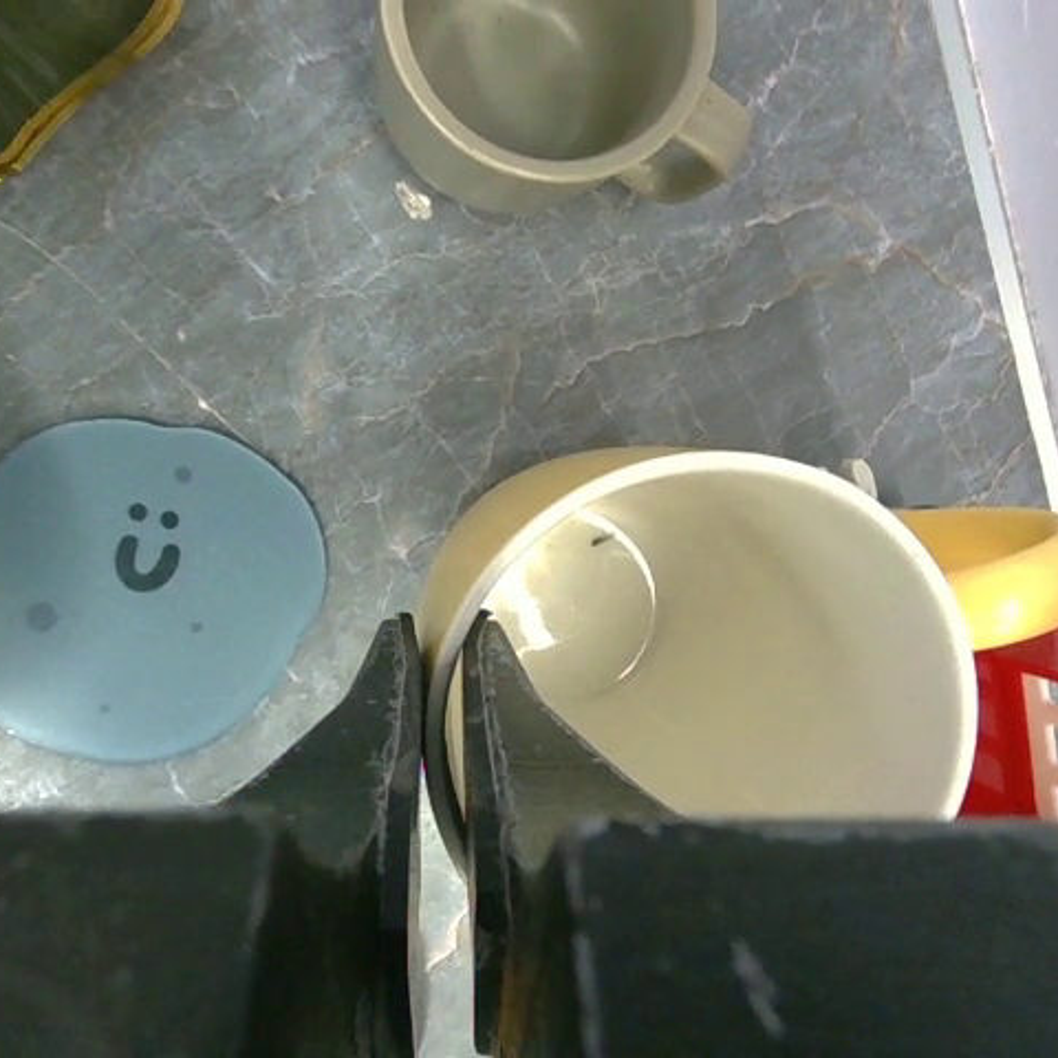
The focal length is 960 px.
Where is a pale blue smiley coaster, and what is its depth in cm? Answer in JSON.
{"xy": [142, 563], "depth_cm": 22.9}
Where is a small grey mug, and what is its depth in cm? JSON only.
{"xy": [549, 98], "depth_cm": 22.9}
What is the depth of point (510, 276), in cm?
23.8
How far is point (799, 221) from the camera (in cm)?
25.0
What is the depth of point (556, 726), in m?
0.100
